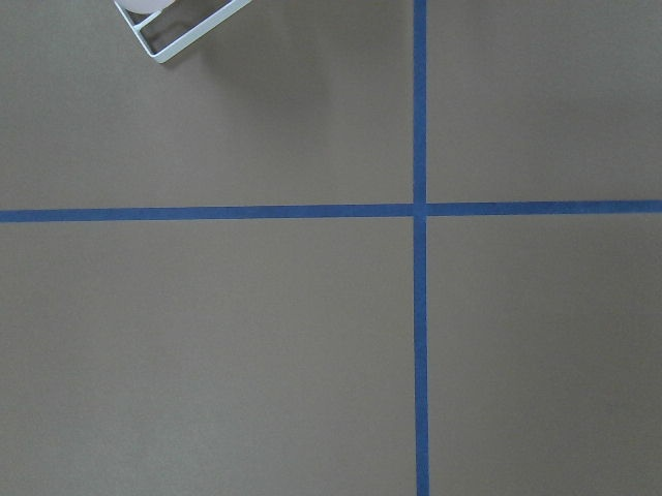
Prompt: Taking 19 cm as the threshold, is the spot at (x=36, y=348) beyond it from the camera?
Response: yes

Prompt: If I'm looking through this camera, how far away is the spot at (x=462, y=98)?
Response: 36.5 cm

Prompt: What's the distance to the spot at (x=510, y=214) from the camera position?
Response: 36.6 cm

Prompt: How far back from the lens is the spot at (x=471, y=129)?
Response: 36.6 cm

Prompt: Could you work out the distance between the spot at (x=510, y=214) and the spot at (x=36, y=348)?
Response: 40.1 cm

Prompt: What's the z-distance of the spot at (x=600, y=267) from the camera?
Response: 36.1 cm

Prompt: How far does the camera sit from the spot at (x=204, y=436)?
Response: 39.3 cm

